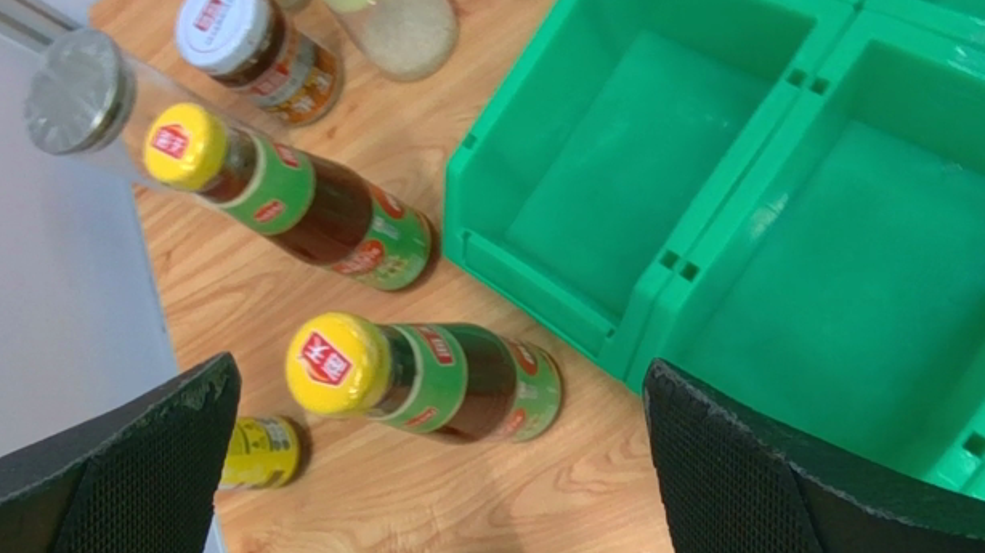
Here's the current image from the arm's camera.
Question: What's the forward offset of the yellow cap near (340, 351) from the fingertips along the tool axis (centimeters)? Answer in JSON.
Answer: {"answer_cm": 3.9}

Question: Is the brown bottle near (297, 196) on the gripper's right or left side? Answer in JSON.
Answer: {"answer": "left"}

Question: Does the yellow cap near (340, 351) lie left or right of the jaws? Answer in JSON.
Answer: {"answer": "left"}

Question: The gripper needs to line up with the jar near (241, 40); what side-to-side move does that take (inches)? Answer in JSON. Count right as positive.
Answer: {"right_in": -4.6}

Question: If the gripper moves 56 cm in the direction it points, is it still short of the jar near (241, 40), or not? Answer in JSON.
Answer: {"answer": false}

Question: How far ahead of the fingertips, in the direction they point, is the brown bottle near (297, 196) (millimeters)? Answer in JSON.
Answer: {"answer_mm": 142}

